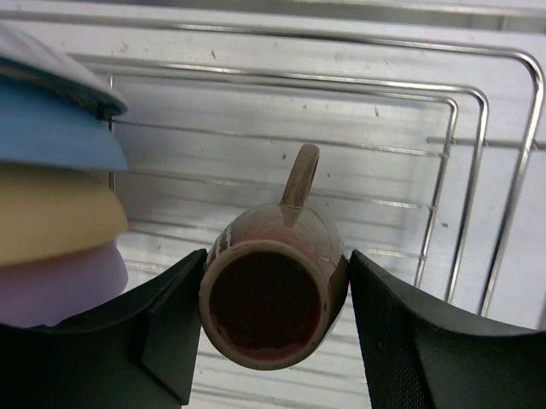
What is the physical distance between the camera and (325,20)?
18.9cm

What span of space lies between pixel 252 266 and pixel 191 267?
0.031m

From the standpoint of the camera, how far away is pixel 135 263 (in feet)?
0.781

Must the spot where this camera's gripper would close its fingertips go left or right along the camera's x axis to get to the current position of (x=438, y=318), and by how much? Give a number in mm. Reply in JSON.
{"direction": "right", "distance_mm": 38}

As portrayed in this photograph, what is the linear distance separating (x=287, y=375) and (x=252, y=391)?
0.032 metres

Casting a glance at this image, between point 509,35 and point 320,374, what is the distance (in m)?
0.242

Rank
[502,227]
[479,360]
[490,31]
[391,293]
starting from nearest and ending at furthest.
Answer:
[479,360]
[391,293]
[490,31]
[502,227]

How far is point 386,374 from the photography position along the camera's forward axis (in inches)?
3.76

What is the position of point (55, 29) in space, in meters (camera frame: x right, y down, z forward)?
(-0.142, -0.114, 0.210)

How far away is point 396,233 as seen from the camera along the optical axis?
0.692 ft

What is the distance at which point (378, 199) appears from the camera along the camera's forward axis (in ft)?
0.682

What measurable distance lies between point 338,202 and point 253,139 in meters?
0.066

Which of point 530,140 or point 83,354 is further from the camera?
point 530,140

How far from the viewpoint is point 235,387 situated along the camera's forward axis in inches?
9.95

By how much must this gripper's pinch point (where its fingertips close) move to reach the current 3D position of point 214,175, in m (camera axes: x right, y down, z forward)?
(-0.041, -0.040, 0.068)

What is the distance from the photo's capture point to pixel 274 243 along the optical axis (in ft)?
0.335

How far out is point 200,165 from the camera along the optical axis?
0.712 ft

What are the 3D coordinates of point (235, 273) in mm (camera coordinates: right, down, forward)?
(-14, 20, 105)

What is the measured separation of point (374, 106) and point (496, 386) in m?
0.171

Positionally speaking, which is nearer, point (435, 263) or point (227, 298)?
point (227, 298)

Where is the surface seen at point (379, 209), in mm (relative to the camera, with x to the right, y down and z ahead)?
(62, 0, 209)

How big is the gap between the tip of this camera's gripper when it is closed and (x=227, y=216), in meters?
0.081

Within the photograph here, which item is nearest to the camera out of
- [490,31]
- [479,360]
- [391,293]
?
[479,360]

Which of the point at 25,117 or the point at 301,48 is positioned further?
the point at 301,48

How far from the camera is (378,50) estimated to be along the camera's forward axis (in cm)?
18.9

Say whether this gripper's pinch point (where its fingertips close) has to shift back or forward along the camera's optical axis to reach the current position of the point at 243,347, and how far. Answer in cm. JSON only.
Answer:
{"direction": "back", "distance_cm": 4.3}

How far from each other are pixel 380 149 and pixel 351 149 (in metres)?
0.017
